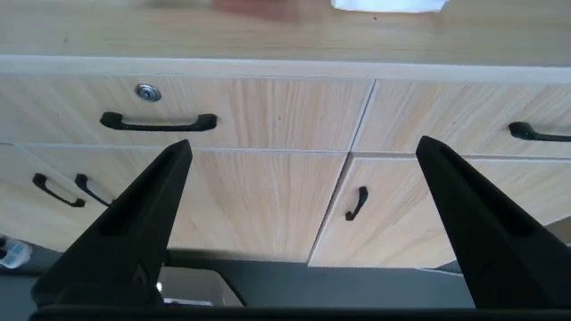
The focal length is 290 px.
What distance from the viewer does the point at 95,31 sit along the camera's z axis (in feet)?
0.910

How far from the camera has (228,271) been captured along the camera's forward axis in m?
1.048

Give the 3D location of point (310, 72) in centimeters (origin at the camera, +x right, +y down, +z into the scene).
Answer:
(2.4, -8.1, 27.5)

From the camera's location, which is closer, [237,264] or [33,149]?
[33,149]

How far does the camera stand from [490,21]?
320mm

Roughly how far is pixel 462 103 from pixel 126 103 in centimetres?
36.1

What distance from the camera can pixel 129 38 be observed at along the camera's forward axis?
0.903 ft

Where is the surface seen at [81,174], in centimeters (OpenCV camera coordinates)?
(-32.6, 2.4, 46.4)

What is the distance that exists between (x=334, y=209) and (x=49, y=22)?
20.32 inches

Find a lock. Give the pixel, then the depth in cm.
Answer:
[147,92], 28.8 cm

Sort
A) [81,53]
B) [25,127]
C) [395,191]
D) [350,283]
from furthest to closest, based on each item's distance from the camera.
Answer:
[350,283]
[395,191]
[25,127]
[81,53]

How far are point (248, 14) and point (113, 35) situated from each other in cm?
13.2

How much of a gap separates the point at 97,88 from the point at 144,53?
0.203 feet

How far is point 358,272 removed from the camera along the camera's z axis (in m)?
1.069

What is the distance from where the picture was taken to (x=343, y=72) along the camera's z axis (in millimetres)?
278

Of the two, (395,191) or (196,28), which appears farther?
(395,191)

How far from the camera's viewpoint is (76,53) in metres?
0.263

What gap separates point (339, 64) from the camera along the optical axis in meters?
0.277
